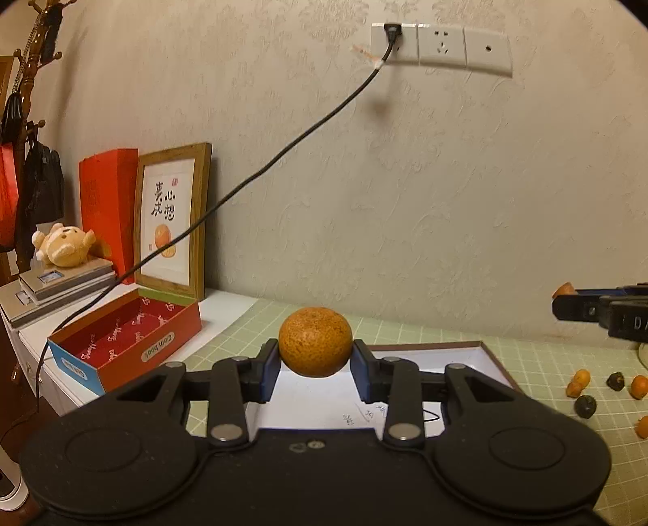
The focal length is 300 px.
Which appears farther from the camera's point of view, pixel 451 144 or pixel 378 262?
pixel 378 262

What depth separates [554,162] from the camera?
0.386 meters

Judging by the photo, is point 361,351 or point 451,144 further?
point 451,144

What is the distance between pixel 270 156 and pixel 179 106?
1.003 feet

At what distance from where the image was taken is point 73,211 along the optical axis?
90.8 cm

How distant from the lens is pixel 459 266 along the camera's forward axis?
1.673 ft

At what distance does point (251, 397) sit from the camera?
0.104 m

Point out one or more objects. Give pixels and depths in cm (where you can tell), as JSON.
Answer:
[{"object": "black cable", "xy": [265, 168]}, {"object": "large orange mandarin", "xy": [315, 341], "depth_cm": 13.6}, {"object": "kumquat", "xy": [563, 289], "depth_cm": 16.6}, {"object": "plush bear", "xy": [62, 244], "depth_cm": 58.5}, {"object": "open red box", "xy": [129, 336], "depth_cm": 47.6}, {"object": "red bag", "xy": [107, 202], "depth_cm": 64.9}]

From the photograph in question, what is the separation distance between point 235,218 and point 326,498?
2.119 feet

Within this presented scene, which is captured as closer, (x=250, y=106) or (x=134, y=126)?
(x=250, y=106)

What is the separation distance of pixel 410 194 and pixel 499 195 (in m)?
0.164

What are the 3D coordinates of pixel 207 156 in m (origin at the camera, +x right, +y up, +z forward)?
(-0.234, 0.246, 0.572)

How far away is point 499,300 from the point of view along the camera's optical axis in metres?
0.498

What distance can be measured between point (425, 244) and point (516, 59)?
40.8 centimetres

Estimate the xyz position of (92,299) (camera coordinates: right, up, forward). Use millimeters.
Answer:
(-564, -66, 600)

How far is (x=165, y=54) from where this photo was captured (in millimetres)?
575

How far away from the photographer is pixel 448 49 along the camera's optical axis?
38.4 centimetres

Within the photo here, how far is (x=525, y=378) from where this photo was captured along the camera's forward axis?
371 millimetres
